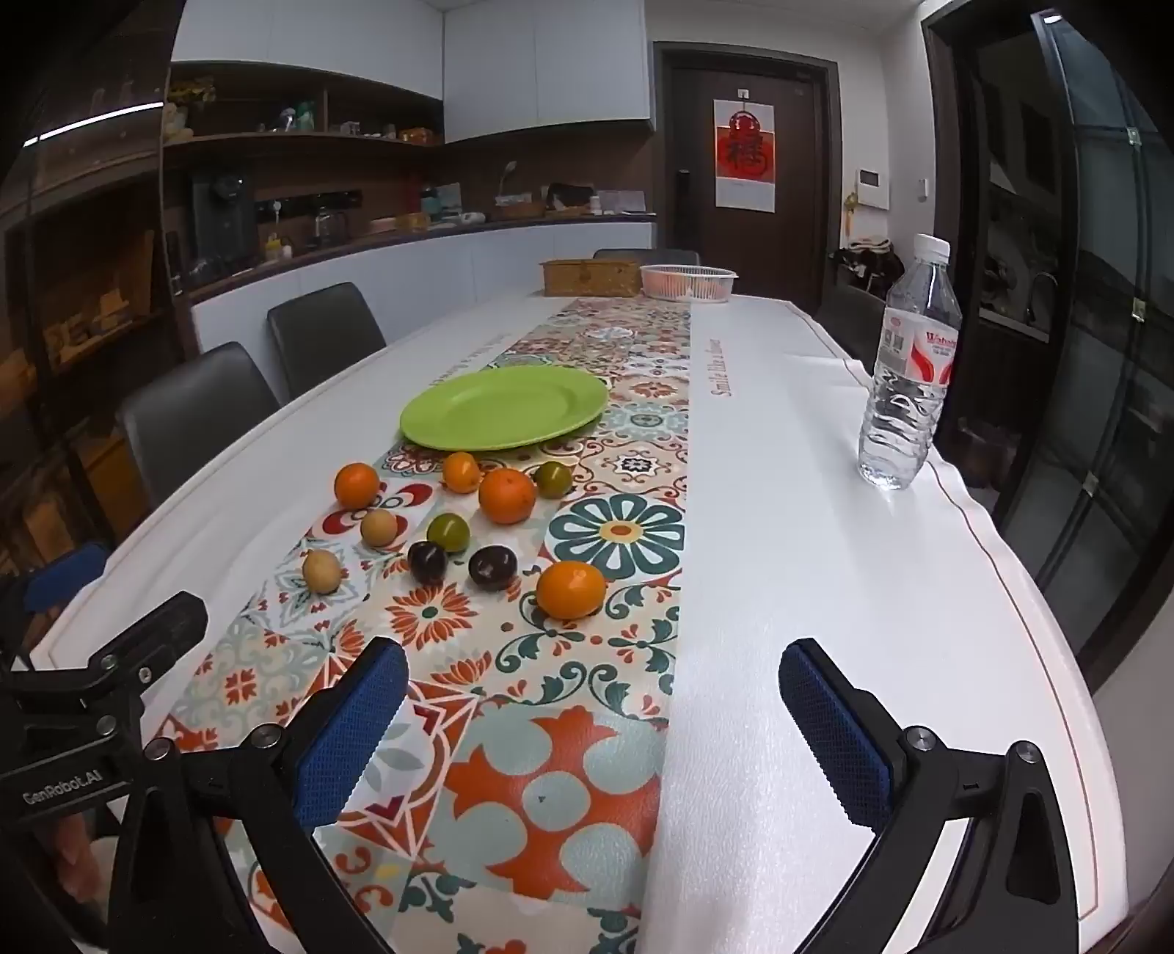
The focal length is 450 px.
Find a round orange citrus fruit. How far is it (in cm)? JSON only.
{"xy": [507, 494], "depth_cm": 29.6}
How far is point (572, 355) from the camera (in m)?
0.636
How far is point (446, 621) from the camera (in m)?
0.239
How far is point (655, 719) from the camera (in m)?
0.190
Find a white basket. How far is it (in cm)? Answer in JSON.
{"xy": [670, 282], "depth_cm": 101.9}
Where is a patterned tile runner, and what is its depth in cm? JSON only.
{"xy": [499, 820], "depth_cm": 14.9}
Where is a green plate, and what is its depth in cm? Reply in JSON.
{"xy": [499, 409], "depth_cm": 46.7}
